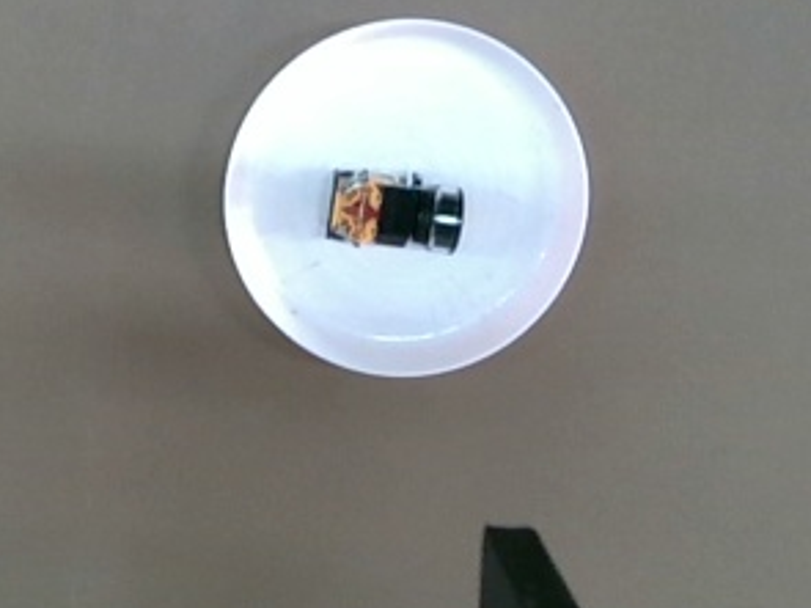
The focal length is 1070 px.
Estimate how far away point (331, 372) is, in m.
0.57
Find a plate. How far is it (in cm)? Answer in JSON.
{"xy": [397, 97], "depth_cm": 54.5}
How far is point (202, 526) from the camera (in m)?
0.59
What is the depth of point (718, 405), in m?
0.58
